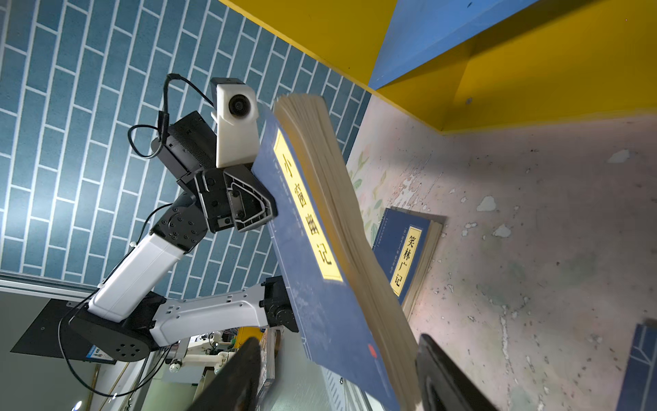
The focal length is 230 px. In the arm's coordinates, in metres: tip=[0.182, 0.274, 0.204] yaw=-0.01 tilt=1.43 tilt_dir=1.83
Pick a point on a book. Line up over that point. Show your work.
Book: at (357, 334)
Where the gripper would land: (579, 392)
Gap right in the picture ≈ -0.027 m
Gap up in the picture ≈ 0.019 m
Picture right, in the arm's axes = (cos(yaw), sin(yaw)) = (cos(-0.01), sin(-0.01)) = (1.000, -0.010)
Picture up, in the arm's axes = (-sin(yaw), cos(yaw)) = (0.010, 1.000)
Move = gap right * picture right + gap up * picture up = -0.027 * (1.000, -0.010) + 0.019 * (0.010, 1.000) = (-0.027, 0.019) m
Target = tip + move = (0.182, 0.274) + (-0.027, 0.019) = (0.155, 0.293) m
Length of the move = sqrt((-0.027)^2 + 0.019^2) = 0.033 m
Lined up to begin with (within 0.02 m)? 0.033 >= 0.02, so no
